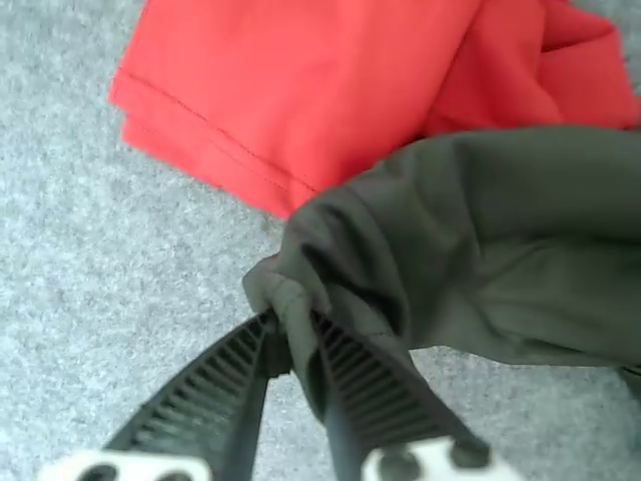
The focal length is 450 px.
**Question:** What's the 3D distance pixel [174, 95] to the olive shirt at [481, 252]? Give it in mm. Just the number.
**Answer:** 153

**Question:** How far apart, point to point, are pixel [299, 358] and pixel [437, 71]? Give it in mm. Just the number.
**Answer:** 116

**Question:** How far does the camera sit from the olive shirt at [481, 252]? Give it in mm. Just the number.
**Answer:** 180

